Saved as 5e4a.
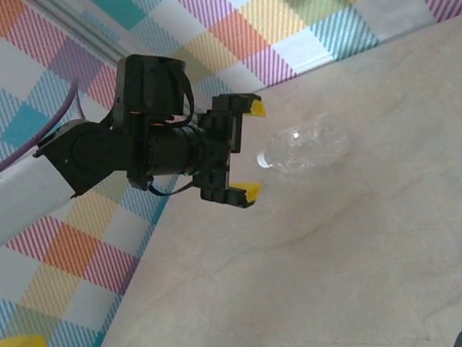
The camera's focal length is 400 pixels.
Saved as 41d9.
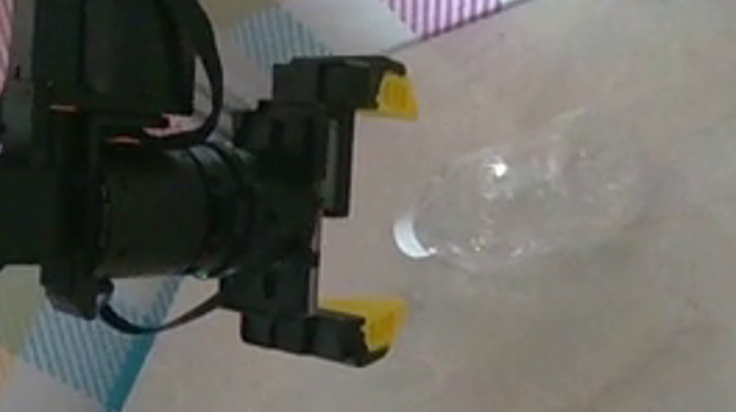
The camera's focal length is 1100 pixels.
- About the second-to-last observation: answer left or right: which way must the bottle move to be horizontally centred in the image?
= left
